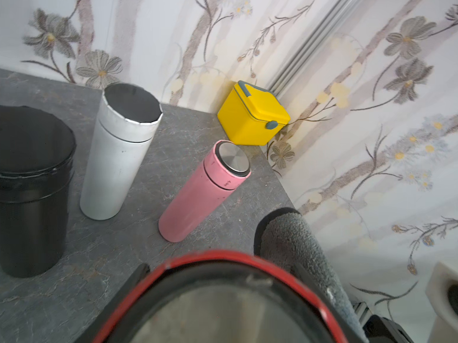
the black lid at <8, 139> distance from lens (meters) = 0.133
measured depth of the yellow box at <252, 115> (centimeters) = 63.1
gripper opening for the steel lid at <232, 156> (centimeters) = 5.5
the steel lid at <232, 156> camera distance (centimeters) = 27.0
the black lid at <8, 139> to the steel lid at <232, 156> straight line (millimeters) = 209
